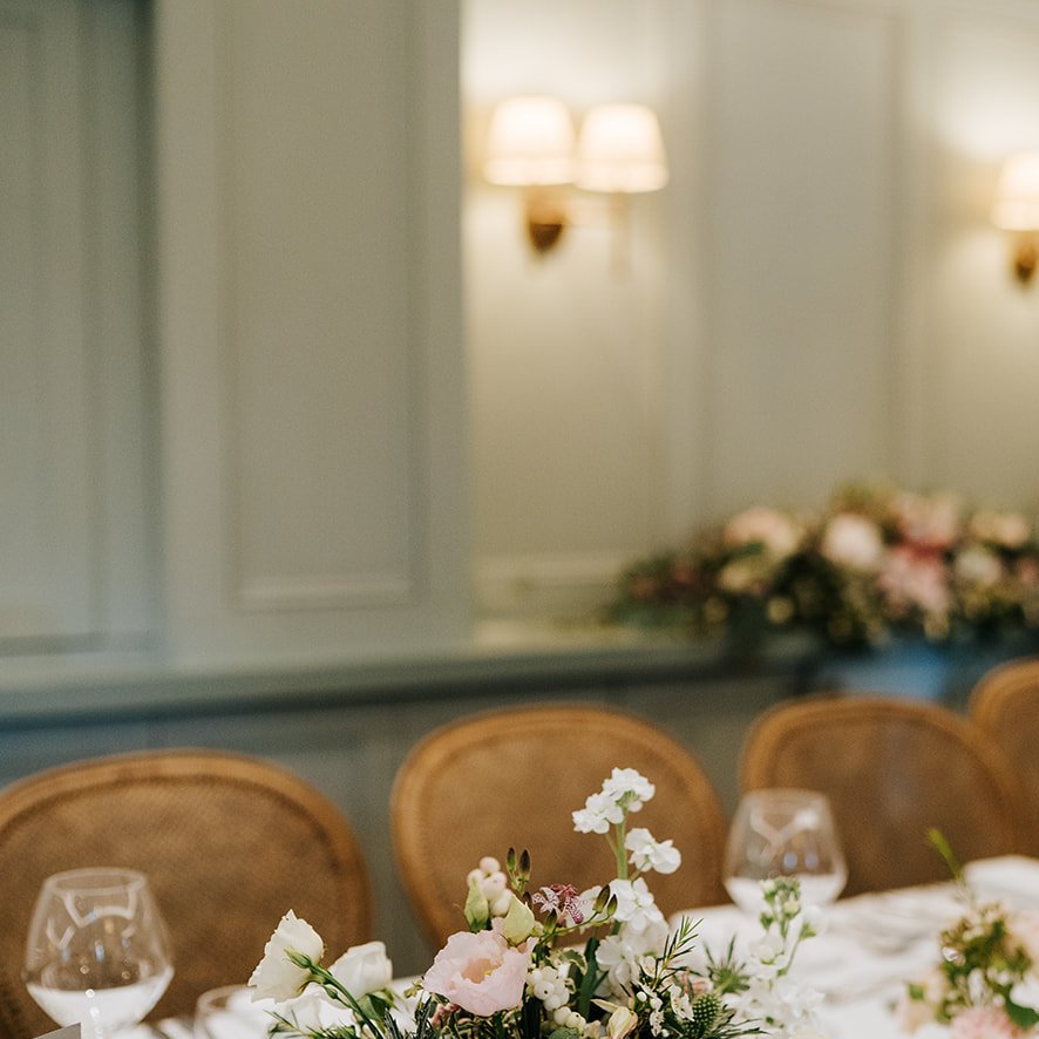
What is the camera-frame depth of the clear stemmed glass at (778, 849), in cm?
151.8
